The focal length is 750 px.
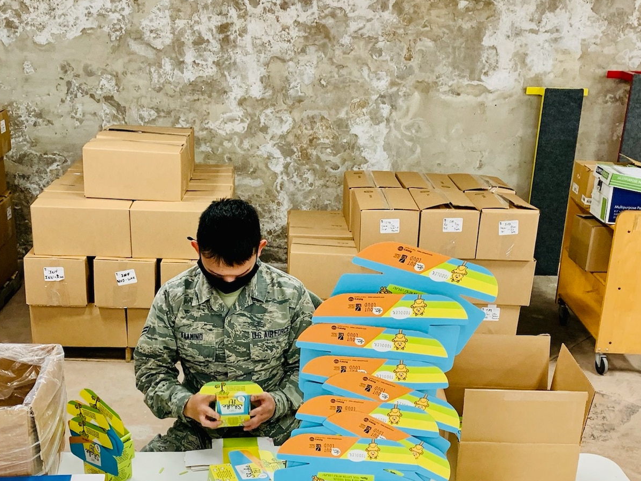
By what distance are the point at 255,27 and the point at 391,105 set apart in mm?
1035

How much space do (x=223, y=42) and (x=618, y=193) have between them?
2.61 meters

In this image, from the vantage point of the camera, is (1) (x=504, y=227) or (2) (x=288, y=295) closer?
(2) (x=288, y=295)

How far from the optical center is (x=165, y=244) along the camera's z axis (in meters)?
3.94

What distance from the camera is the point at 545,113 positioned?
520cm

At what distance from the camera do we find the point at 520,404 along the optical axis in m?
1.76

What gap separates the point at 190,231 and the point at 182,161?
41 centimetres

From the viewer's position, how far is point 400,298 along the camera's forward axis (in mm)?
1824

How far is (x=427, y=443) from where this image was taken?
170cm

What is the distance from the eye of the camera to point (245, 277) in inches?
90.5

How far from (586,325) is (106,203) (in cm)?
279

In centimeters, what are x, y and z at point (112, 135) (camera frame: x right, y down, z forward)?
(-117, -59, 424)

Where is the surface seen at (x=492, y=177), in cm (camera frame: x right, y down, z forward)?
(111, -40, 499)

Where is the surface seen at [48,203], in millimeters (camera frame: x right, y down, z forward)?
(-1413, -193, 3905)

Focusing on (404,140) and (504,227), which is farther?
(404,140)

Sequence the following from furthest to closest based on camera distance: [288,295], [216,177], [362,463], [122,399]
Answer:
[216,177] → [122,399] → [288,295] → [362,463]

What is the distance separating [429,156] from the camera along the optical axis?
17.5ft

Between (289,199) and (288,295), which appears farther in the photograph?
(289,199)

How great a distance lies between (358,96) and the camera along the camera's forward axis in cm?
516

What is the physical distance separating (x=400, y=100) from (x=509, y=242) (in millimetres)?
1584

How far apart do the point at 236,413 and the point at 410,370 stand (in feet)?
1.57

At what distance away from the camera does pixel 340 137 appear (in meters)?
5.23

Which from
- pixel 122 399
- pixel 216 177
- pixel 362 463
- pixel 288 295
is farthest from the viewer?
pixel 216 177
